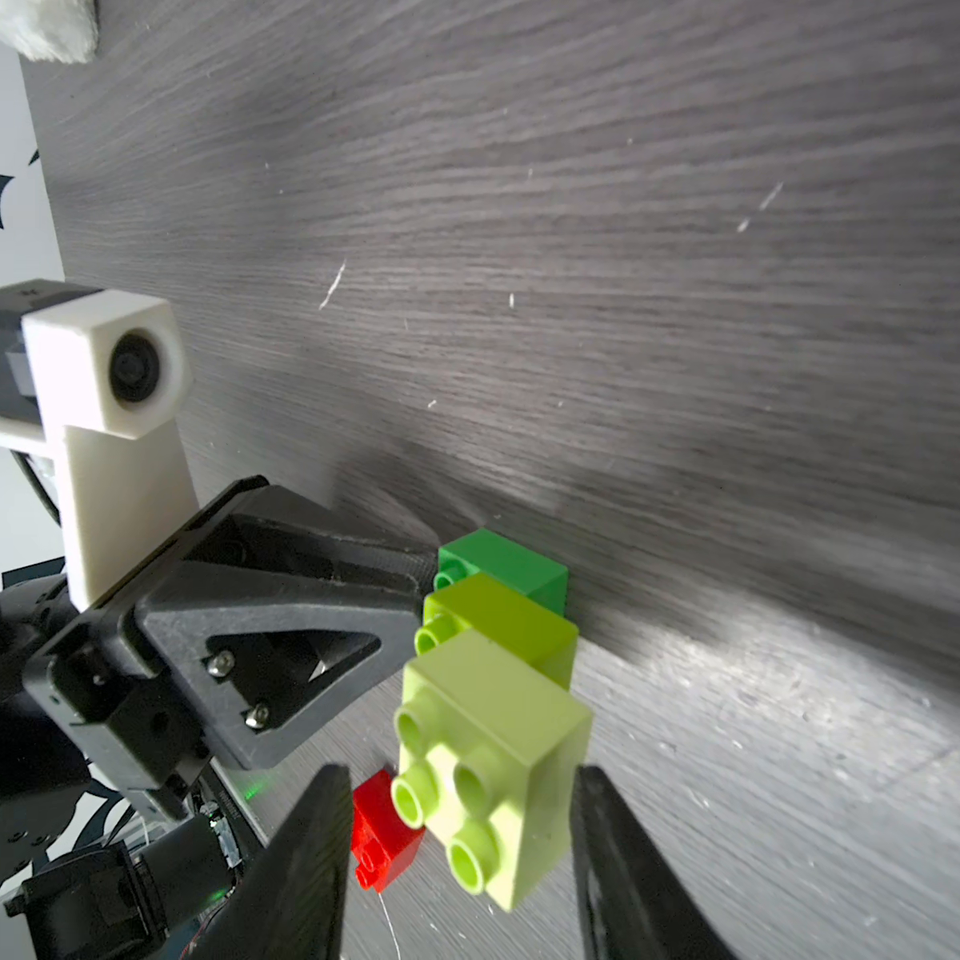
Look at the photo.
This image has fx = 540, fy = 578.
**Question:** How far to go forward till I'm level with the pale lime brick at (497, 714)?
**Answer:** 8 millimeters.

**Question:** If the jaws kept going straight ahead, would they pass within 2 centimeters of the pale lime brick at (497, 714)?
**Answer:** Yep.

